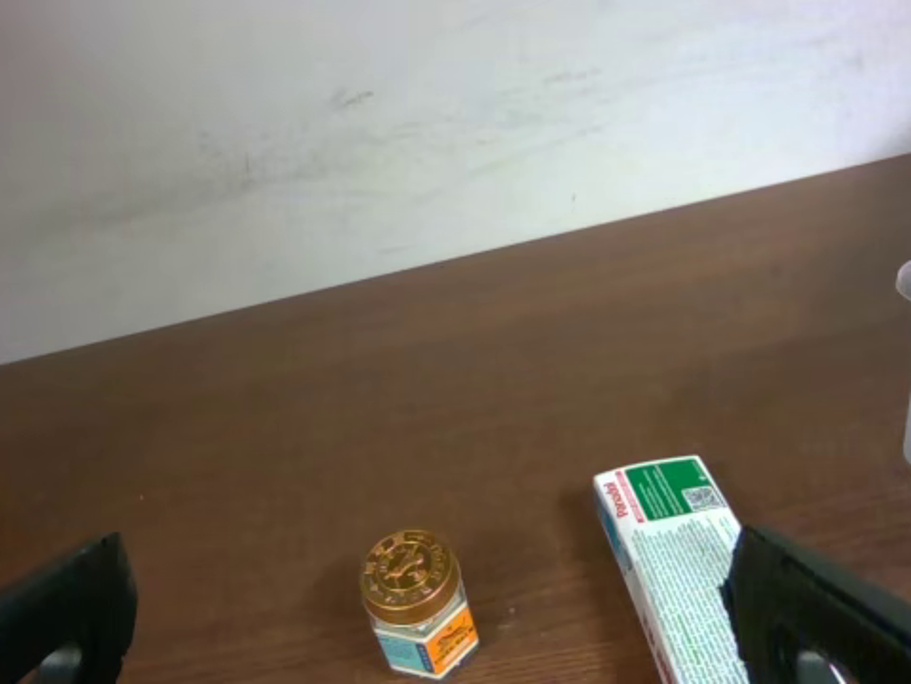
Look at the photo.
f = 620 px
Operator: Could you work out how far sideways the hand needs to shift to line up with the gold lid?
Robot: 1.0 centimeters to the left
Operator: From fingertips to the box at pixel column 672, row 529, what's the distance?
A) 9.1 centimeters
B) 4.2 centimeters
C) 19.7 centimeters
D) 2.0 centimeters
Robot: C
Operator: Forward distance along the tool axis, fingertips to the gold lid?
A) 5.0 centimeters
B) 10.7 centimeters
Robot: B
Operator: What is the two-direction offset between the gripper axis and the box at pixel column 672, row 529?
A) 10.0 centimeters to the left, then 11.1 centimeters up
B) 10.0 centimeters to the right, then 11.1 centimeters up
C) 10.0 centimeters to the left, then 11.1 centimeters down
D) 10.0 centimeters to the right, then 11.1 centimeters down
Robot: D
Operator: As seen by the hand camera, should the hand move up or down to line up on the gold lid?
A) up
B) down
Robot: B
